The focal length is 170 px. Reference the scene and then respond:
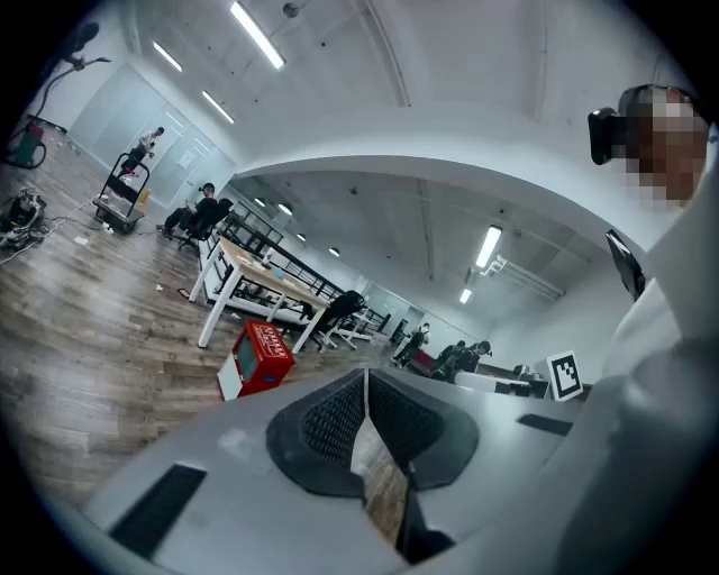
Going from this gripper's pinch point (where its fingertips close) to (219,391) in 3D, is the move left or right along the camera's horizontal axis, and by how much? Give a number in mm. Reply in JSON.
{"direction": "left", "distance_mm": 921}

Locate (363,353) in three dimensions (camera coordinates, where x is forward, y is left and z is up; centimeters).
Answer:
(407.1, -0.1, -163.2)

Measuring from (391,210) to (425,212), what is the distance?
963 mm

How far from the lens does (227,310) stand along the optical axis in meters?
1.760

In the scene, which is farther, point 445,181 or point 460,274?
point 460,274

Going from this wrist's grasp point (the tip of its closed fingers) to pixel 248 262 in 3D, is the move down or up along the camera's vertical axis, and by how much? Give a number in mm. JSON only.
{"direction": "up", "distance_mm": 252}

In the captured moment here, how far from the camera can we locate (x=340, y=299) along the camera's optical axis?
2.234 meters

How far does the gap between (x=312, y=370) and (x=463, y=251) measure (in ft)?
13.629

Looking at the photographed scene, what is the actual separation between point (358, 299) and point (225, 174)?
5857 millimetres

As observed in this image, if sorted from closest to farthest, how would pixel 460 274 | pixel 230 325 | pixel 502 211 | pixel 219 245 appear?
1. pixel 219 245
2. pixel 230 325
3. pixel 502 211
4. pixel 460 274

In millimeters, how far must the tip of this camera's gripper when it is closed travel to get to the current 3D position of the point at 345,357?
3201

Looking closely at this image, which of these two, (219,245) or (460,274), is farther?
(460,274)

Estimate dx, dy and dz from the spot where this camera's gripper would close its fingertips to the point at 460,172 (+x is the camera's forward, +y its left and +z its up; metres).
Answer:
(0.909, -0.706, 0.909)

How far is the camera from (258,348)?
0.748 meters

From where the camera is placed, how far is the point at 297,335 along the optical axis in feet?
8.438

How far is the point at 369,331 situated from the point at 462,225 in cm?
421.5

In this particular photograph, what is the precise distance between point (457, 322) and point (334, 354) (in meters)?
4.327

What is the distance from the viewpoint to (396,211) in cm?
405.8

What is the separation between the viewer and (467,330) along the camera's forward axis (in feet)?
16.463

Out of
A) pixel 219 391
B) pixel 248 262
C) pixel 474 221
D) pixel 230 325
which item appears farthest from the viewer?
pixel 474 221

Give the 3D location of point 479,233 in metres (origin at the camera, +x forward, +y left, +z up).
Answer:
(3.014, -2.369, 1.122)

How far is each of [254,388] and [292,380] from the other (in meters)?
0.862

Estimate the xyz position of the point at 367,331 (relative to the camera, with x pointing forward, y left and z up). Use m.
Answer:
(5.673, -0.155, -1.506)

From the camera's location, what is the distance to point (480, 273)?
312.7cm

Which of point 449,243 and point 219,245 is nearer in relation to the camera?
point 219,245

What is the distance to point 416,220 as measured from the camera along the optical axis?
12.835 feet

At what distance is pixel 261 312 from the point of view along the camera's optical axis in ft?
7.323
